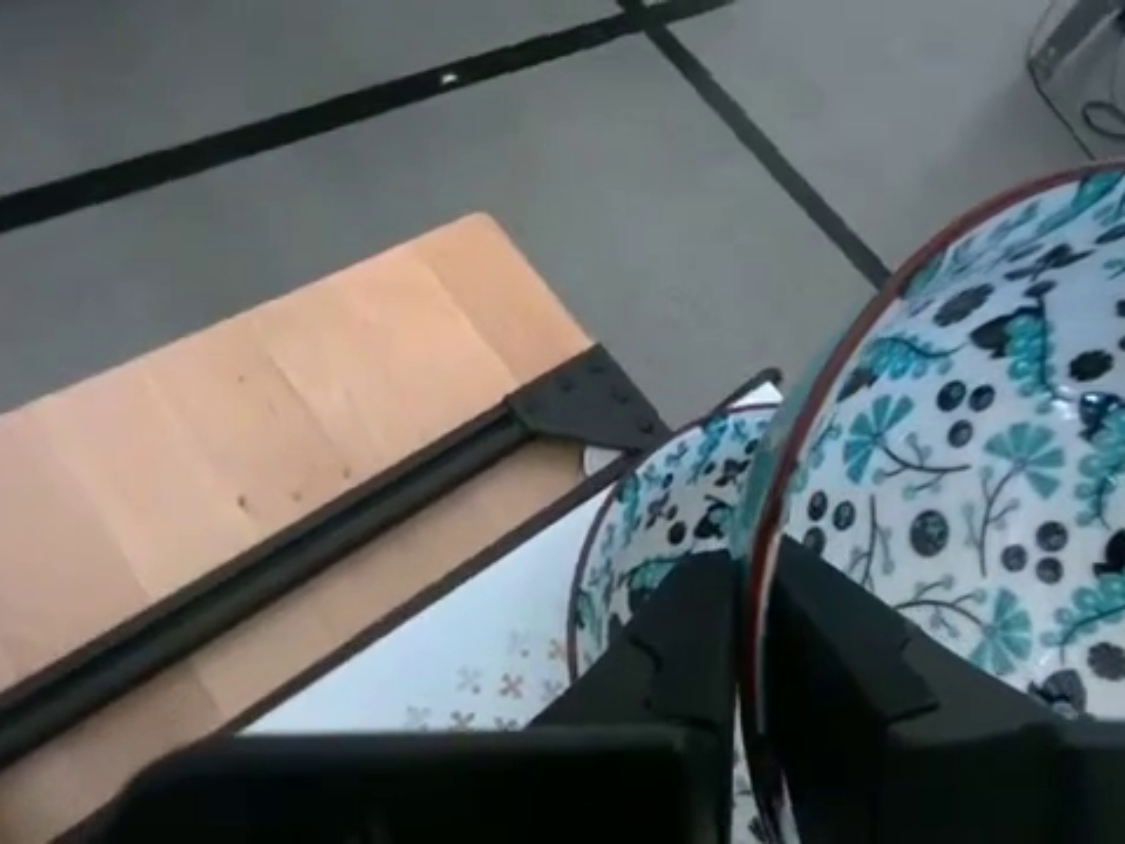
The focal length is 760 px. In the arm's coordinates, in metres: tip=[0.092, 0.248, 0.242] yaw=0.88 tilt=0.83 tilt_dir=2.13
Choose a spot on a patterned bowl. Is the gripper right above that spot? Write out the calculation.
Patterned bowl: pixel (1083, 453)
Where the gripper would land: (735, 562)
Offset right in the picture: about 0.081 m
Offset up in the picture: about 0.031 m
Picture right, in the arm's axes = (cos(yaw), sin(yaw)) = (cos(0.88), sin(0.88)) = (0.637, 0.771)
Picture up, in the arm's axes = (-sin(yaw), cos(yaw)) = (-0.771, 0.637)
Move = offset right * picture right + offset up * picture up = 0.081 * (0.637, 0.771) + 0.031 * (-0.771, 0.637) = (0.028, 0.082) m
Goal = tip + move = (0.092, 0.248) + (0.028, 0.082) = (0.120, 0.330) m
Distance to move = sqrt(0.028^2 + 0.082^2) = 0.087 m
Lined up (within 0.02 m)? 0.087 >= 0.02, so no
